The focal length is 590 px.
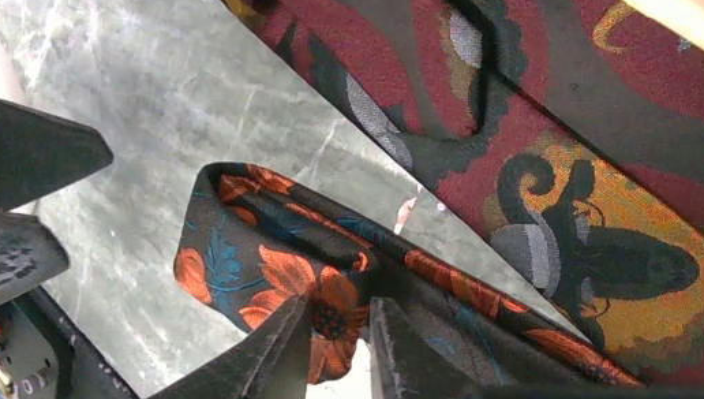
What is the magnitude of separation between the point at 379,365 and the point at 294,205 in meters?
0.086

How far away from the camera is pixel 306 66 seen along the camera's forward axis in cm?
17.1

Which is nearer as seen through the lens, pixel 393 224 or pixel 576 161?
pixel 576 161

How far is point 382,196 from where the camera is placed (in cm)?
17.4

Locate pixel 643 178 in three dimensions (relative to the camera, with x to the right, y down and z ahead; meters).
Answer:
(0.062, -0.004, 0.126)

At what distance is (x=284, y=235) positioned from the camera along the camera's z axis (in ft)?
0.520

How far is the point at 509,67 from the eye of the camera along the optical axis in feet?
0.455

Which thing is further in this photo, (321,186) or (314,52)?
(321,186)

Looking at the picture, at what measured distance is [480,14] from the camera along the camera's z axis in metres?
0.138

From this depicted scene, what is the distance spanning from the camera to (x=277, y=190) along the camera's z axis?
18.3 cm

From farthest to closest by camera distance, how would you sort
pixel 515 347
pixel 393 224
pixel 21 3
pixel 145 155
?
pixel 21 3 → pixel 145 155 → pixel 393 224 → pixel 515 347

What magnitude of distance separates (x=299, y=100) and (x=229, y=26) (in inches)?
1.40

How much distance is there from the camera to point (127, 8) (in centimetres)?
22.4

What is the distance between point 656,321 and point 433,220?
2.43 inches

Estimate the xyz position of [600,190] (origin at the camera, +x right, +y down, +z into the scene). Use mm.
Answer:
(55, -2, 130)

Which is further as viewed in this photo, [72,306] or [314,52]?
[72,306]

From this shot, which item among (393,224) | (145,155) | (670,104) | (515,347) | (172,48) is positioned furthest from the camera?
(145,155)

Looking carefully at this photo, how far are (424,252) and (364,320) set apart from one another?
2.8 cm

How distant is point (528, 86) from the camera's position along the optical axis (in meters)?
0.137

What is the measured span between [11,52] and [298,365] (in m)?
0.247

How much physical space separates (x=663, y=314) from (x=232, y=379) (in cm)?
9.5

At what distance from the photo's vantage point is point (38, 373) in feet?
1.121

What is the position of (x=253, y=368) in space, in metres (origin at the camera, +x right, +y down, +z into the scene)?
(-0.016, 0.027, 0.093)
